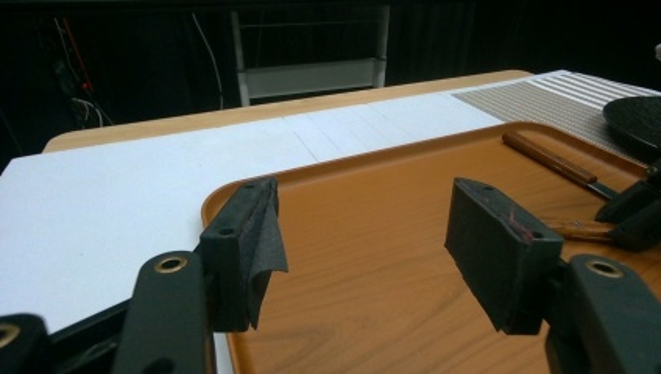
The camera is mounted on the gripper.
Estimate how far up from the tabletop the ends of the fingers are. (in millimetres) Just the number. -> 94
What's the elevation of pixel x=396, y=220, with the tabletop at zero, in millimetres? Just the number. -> 0
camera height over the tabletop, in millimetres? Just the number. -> 161
